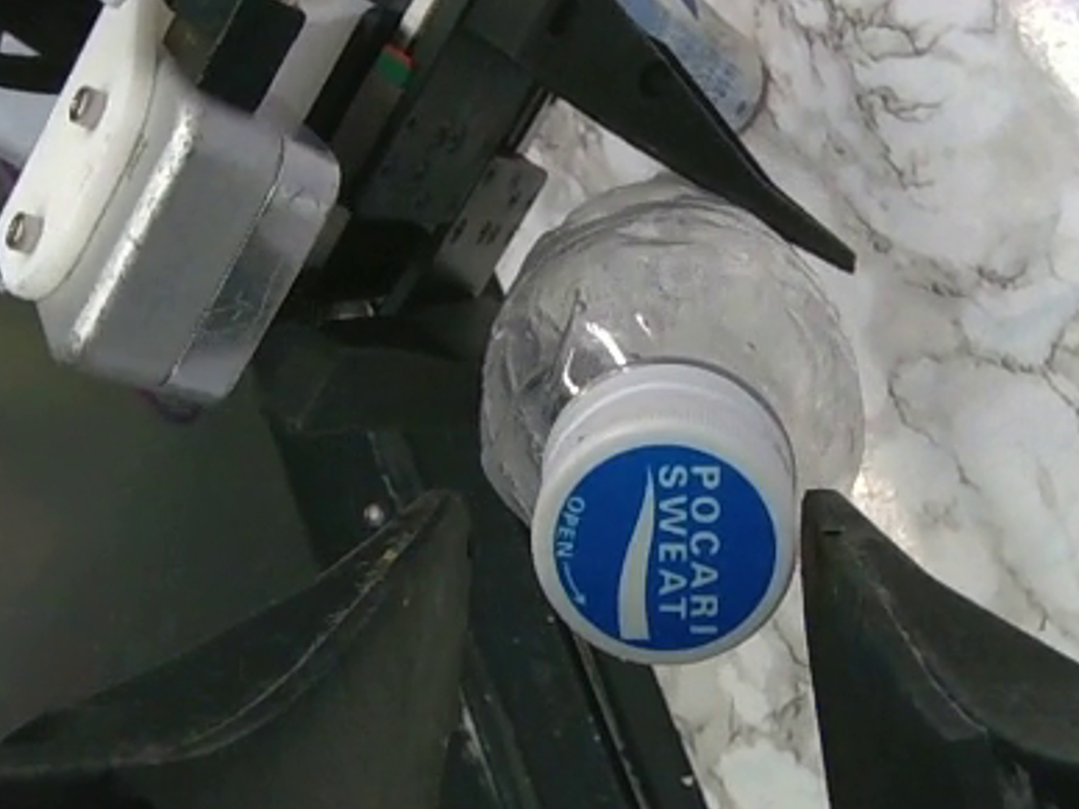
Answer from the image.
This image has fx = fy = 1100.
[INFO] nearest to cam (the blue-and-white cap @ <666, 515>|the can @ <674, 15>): blue-and-white cap
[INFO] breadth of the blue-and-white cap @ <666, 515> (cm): 3.0
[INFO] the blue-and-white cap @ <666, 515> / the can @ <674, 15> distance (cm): 31.8
